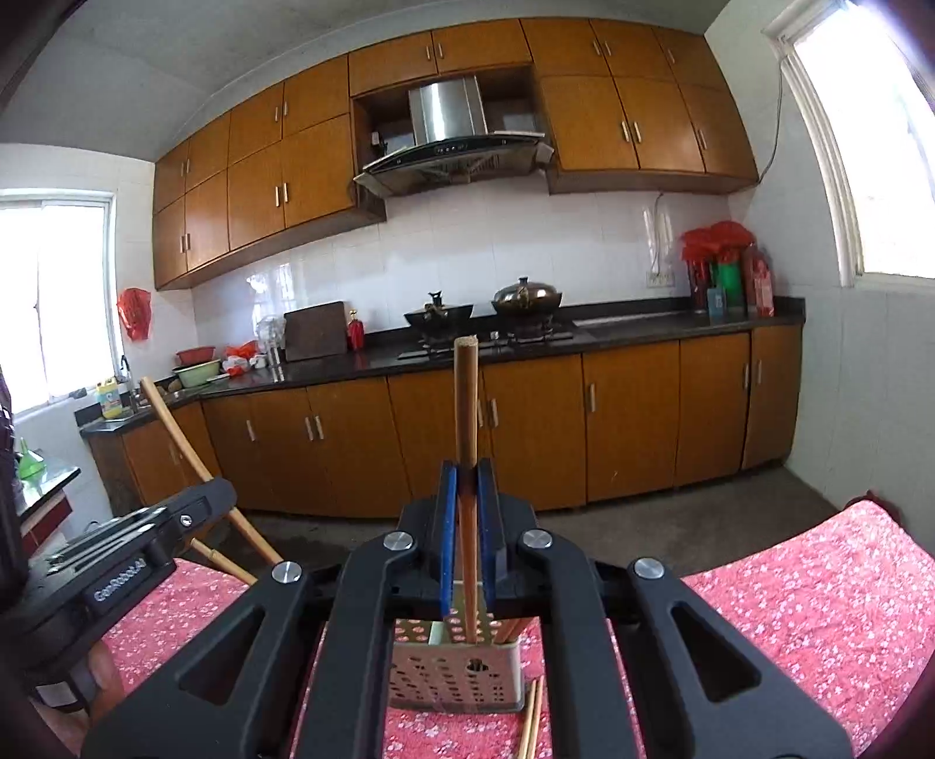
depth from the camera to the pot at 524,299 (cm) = 146.9
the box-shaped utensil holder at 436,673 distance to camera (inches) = 8.2
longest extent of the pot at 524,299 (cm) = 29.2
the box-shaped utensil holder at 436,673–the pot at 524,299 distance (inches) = 55.3
